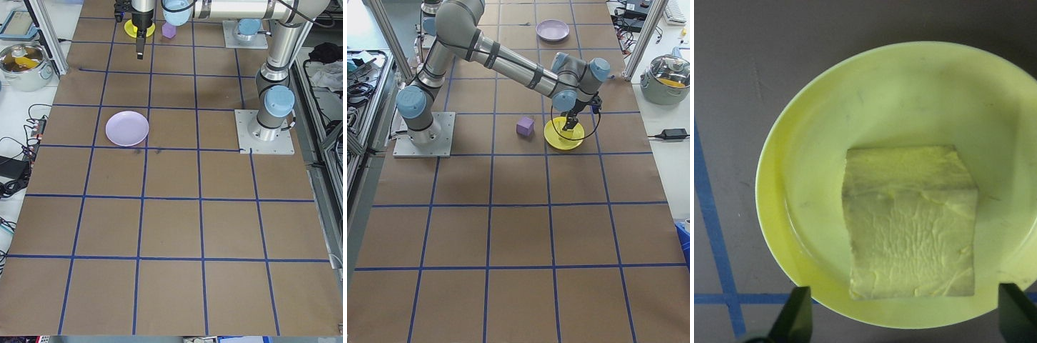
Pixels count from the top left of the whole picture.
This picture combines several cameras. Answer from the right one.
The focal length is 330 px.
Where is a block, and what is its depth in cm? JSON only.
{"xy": [908, 222], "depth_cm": 14.7}
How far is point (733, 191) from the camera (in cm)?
20.9
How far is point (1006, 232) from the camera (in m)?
0.216
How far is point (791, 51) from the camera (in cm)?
17.5
